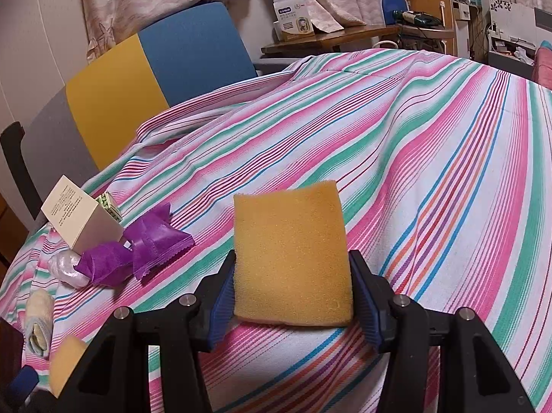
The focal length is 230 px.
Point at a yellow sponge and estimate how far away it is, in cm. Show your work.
Pixel: (291, 277)
Opposite edges: (236, 255), (347, 253)
Span in the image = sqrt((347 - 236)**2 + (255 - 253)**2) = 111 px
Real span ~ 5.2 cm
Depth = focal length * real span / span in the image = 230 * 5.2 / 111 = 10.8 cm
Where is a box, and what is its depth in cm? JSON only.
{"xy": [291, 9], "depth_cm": 84.8}
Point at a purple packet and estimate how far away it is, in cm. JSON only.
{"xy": [156, 241], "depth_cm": 15.3}
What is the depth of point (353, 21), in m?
0.967
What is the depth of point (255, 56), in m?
1.121
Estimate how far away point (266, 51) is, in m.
1.055
